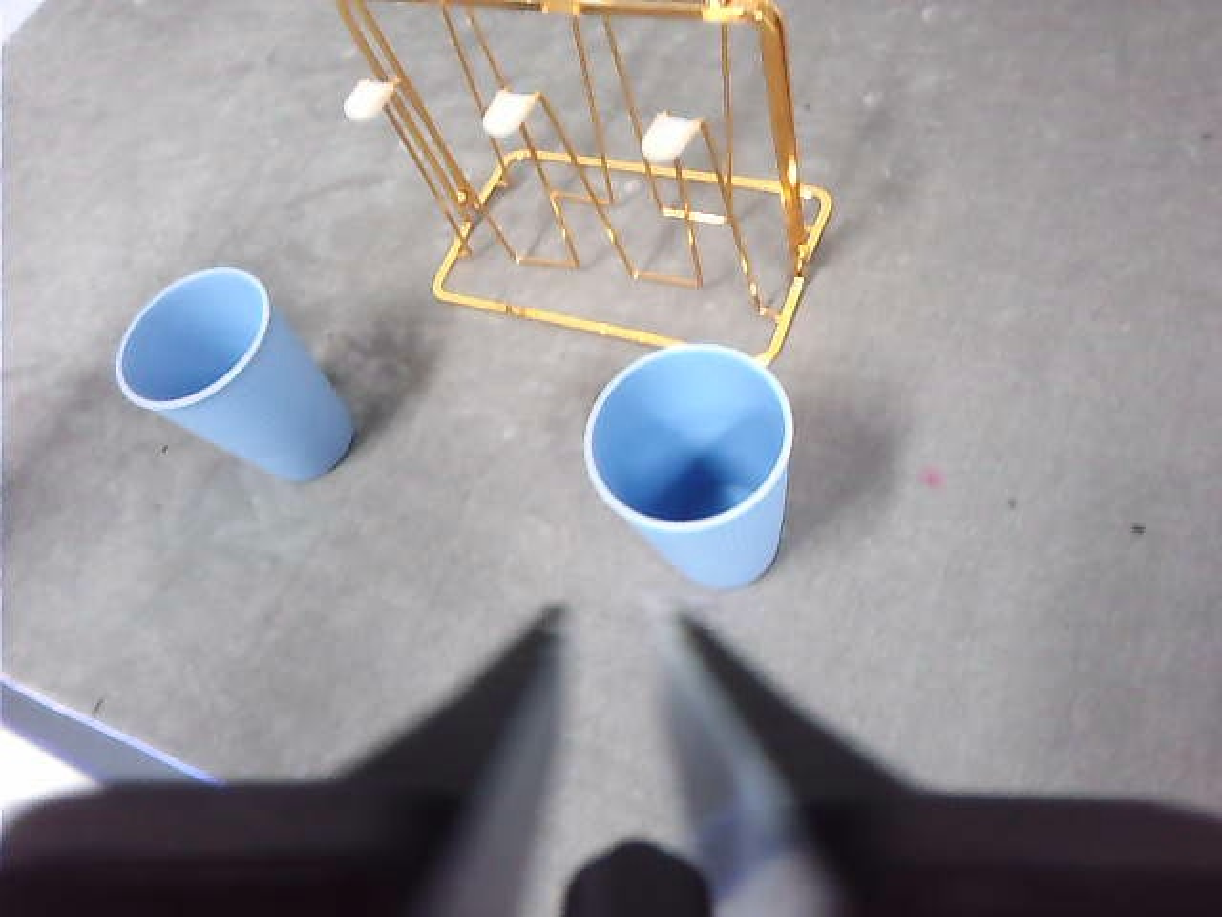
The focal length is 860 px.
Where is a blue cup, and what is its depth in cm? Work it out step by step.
Location: (210, 358)
Edges: (210, 442), (278, 312)
Apparent span = sqrt((278 - 210)**2 + (442 - 312)**2) = 147 px
True span ~ 7.5 cm
Distance = focal length * true span / apparent span = 860 * 7.5 / 147 = 43.9 cm
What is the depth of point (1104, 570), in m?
0.384
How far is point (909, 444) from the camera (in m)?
0.432
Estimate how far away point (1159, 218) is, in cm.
46.0
